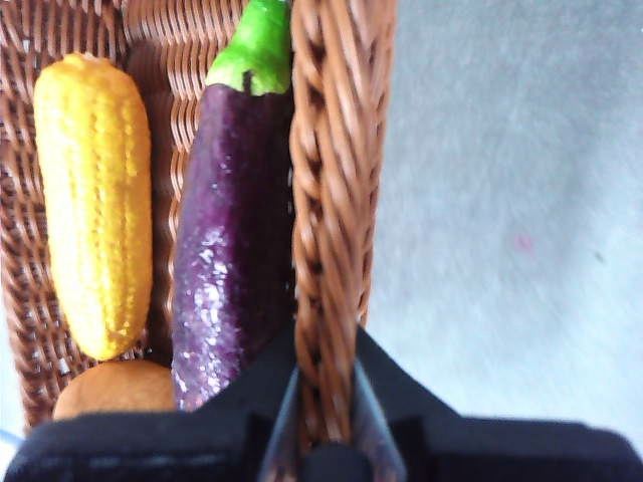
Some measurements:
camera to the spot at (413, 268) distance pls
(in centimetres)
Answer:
I'd say 28.1 cm.
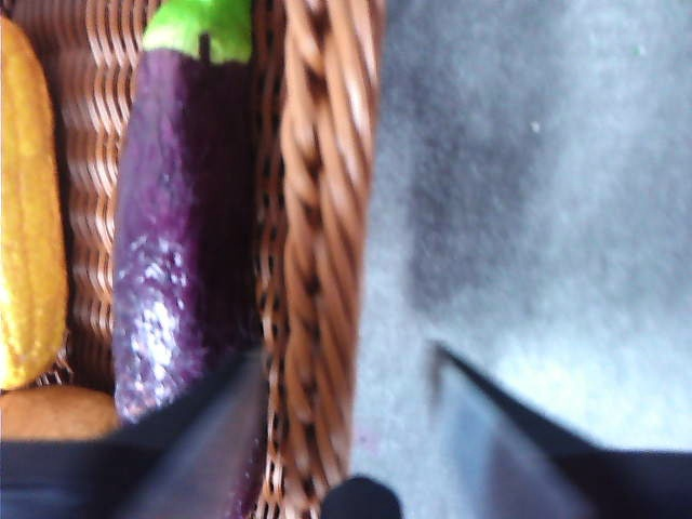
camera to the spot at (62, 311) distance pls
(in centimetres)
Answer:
I'd say 17.7 cm.
